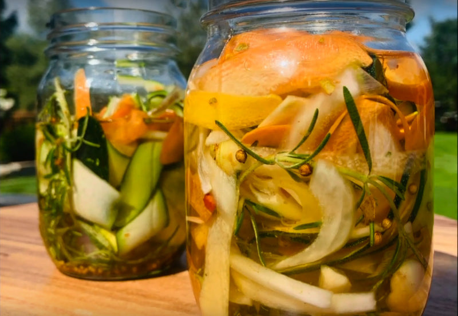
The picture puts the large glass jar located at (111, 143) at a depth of 42.5cm.
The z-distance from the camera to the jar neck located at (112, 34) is 45.0cm.
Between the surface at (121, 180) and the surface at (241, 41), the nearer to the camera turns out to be the surface at (241, 41).
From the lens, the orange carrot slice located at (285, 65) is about 33.3cm away.
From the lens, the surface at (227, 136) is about 34.0cm away.
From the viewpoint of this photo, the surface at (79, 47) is 45.1cm away.
